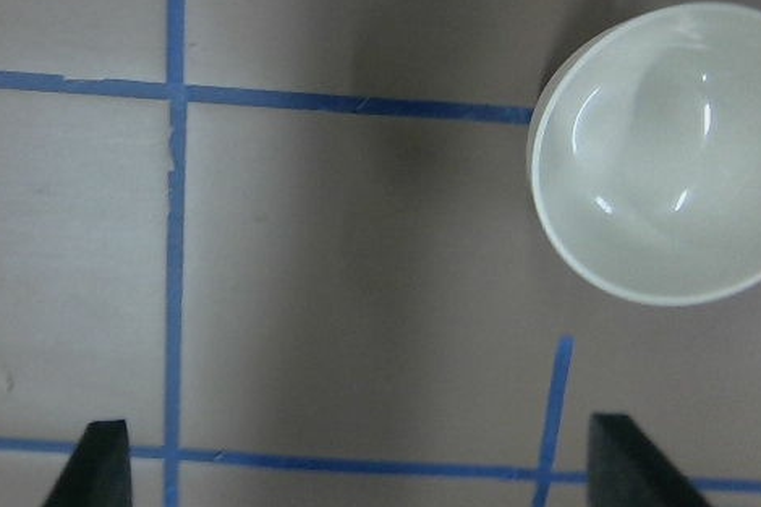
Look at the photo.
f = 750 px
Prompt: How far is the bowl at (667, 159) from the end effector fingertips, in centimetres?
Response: 33.8 cm

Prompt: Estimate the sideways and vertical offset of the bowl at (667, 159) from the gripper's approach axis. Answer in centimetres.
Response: 19.7 cm right, 2.9 cm up

